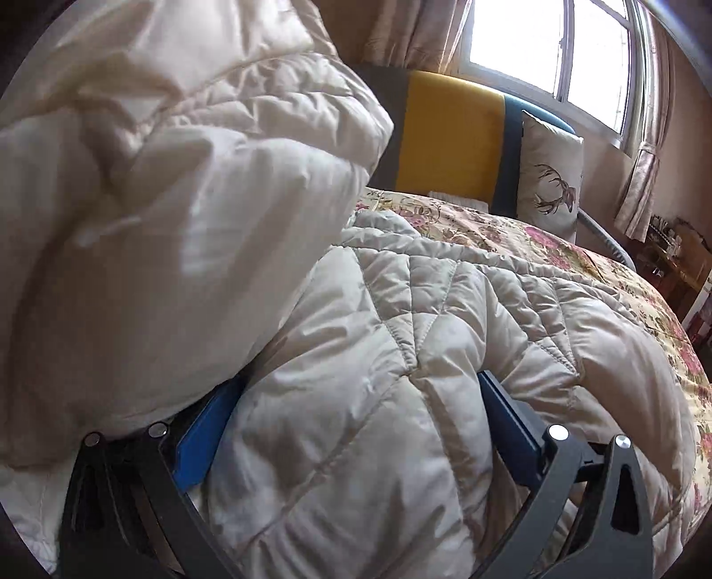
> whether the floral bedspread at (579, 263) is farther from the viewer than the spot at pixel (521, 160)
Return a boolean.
false
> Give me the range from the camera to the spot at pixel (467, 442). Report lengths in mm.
about 77mm
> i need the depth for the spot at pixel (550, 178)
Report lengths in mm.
about 736mm
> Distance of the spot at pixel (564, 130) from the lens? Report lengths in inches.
about 28.5in
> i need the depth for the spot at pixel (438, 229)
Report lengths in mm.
about 345mm
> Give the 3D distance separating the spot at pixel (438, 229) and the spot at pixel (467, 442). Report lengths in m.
about 0.310m
